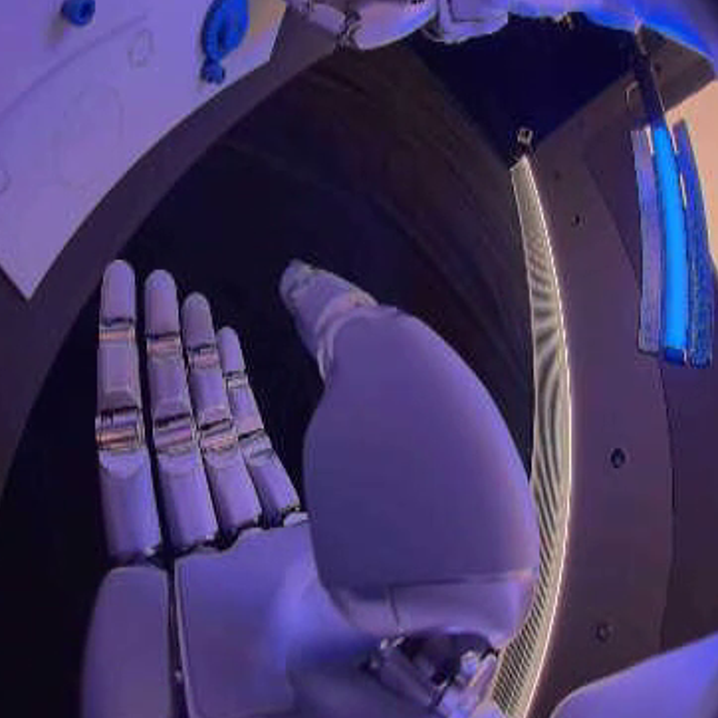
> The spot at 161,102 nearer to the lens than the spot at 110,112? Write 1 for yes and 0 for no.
0
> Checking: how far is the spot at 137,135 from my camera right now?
5.5 inches
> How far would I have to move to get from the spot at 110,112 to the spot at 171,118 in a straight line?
3.4 inches
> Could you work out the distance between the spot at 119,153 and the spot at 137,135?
0.9 inches
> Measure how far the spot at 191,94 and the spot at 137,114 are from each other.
3.0 inches
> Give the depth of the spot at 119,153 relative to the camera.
5.1 inches
